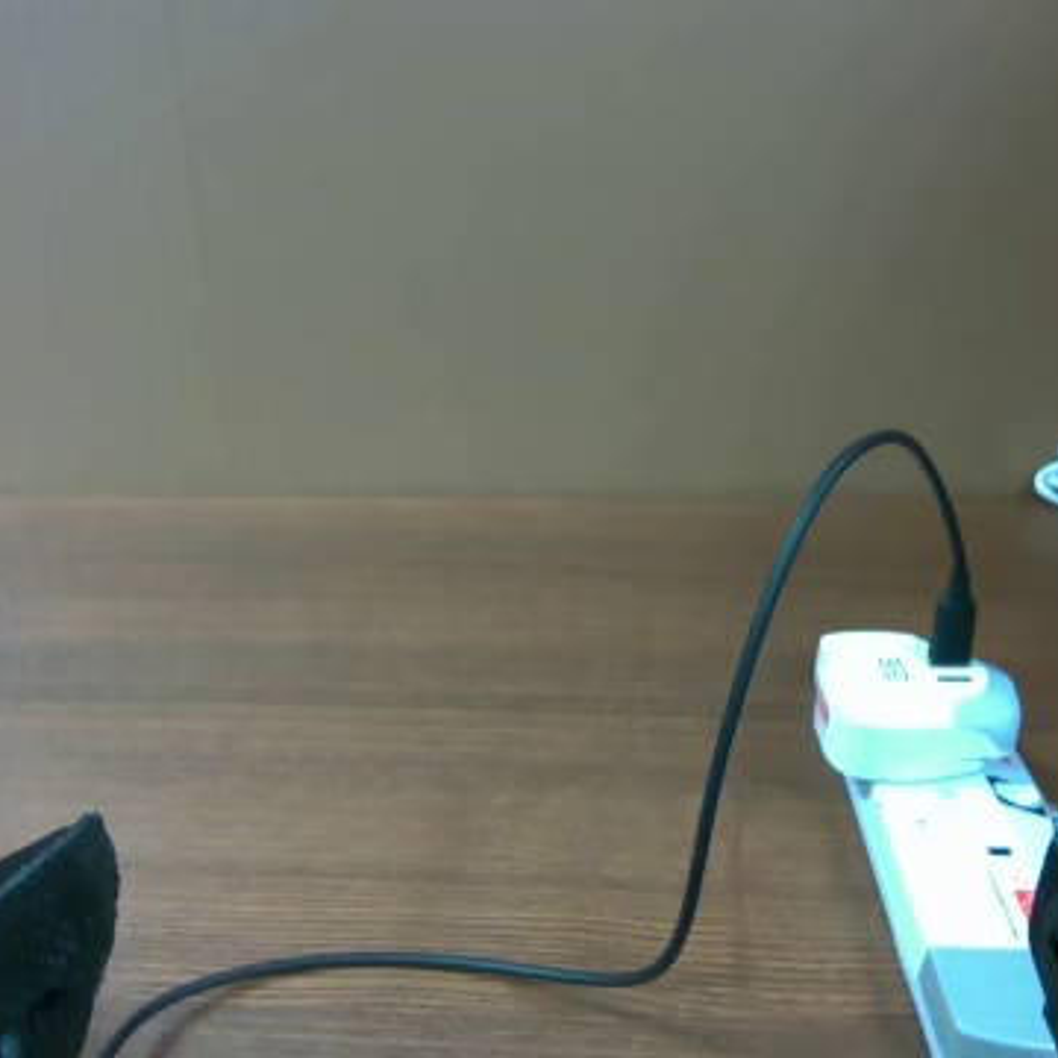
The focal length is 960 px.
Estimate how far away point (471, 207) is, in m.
0.557
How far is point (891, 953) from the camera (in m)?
0.302
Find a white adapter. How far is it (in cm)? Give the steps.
Pixel: (915, 718)
Edge pixels: (873, 862), (1049, 815)
Span in pixels = sqrt((1049 - 873)^2 + (862 - 815)^2) = 182 px
Real span: about 6.4 cm
Distance from the camera = focal length * real span / span in pixels = 960 * 6.4 / 182 = 33.8 cm
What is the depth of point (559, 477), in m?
0.631
